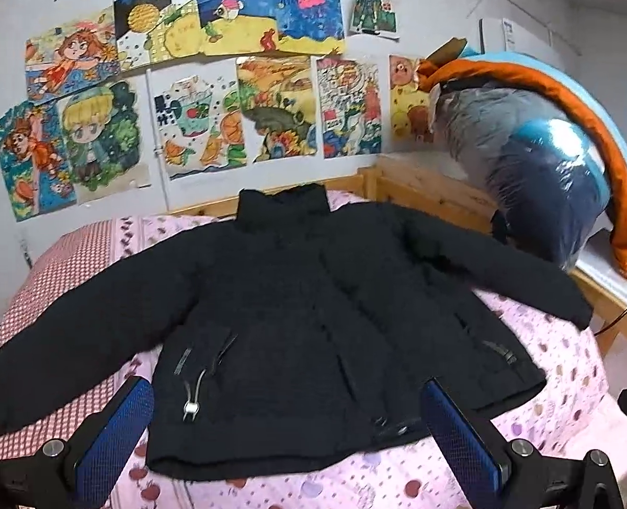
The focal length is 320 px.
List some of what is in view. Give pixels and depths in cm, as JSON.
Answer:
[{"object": "black padded jacket", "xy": [293, 321], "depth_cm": 40.2}]

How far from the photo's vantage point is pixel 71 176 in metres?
0.771

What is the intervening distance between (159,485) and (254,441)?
0.100m

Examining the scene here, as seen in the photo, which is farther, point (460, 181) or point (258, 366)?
point (460, 181)

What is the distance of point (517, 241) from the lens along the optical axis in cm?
61.1

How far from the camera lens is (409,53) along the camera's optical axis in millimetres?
1087

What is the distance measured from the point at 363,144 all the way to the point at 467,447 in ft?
3.987

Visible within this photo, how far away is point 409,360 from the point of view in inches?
12.94

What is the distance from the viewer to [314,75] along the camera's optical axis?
98.6 cm

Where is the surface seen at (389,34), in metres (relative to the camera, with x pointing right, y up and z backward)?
(0.311, 0.862, -1.021)

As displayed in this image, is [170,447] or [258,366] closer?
[170,447]

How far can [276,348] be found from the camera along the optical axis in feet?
1.112

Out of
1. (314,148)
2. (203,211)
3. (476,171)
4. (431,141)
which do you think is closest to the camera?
(476,171)

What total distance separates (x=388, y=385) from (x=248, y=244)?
44.4 centimetres

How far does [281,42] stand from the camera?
0.886 m

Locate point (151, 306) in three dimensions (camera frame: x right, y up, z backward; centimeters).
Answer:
(-24.2, -7.5, -43.7)

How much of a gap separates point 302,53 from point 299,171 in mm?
427

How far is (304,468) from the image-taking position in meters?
0.243
